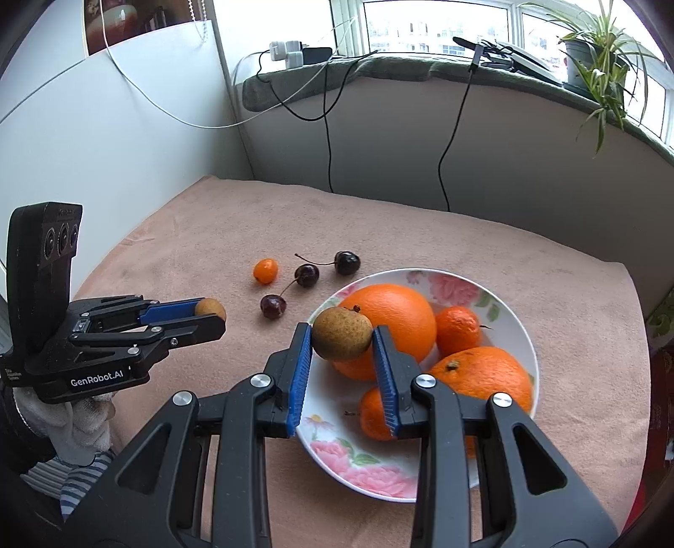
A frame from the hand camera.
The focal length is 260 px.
- the big orange seen at (396,314) z distance from camera: 14.9 centimeters
- the flowered plate seen at (371,476) distance from viewpoint: 11.3 centimeters
- straight-line distance the big orange seen at (396,314) to the flowered plate seen at (371,476): 10.1 centimeters
- foreground pick, the point at (402,273) vs the point at (432,467): the point at (432,467)
- distance between the point at (282,68) and the point at (432,467): 67.3 centimeters
- the point at (246,168) range from camera: 63.9 centimeters
